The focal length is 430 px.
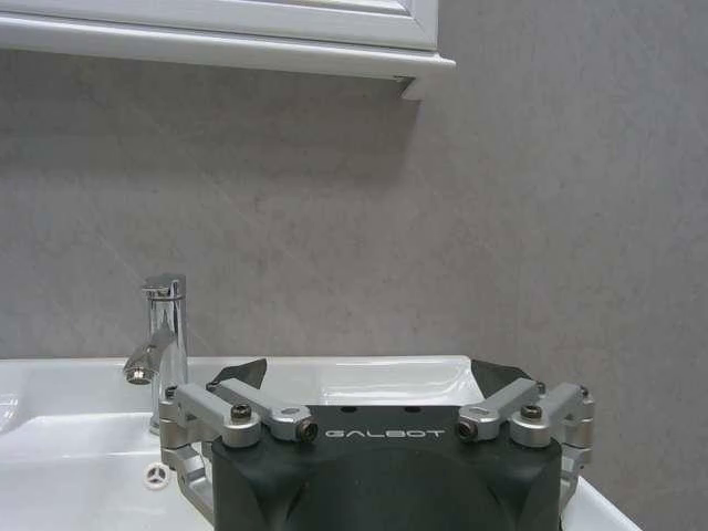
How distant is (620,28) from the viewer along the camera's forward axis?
0.633 m

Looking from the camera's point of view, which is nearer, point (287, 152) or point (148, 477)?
point (148, 477)

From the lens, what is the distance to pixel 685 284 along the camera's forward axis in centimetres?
69.9

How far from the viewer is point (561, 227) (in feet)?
2.141

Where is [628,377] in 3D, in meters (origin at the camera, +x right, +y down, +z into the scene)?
(0.464, 0.182, 0.705)

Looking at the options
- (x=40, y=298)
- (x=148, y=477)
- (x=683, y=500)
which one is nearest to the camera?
(x=148, y=477)

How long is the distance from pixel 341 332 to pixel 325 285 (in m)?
0.071

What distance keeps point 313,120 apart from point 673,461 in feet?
2.721

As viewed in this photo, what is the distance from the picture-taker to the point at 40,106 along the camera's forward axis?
0.530 meters

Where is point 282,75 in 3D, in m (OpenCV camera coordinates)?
(-0.086, -0.252, 0.561)

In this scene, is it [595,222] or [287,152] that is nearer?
[287,152]

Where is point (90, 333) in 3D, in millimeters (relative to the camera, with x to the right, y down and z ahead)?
(-343, 87, 568)

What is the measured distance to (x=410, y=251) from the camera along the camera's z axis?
0.617 metres

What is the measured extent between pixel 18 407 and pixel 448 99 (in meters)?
0.687

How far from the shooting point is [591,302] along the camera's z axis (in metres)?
0.676

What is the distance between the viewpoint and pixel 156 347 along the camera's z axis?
45.1cm

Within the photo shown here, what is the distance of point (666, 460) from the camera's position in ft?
2.421

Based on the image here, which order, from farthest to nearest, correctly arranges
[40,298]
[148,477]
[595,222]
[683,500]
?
[683,500] → [595,222] → [40,298] → [148,477]

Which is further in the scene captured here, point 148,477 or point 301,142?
point 301,142

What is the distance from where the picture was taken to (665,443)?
733 mm

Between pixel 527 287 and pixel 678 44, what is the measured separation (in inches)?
17.22

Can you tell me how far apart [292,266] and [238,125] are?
198 millimetres

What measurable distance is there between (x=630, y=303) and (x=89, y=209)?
81.1 cm
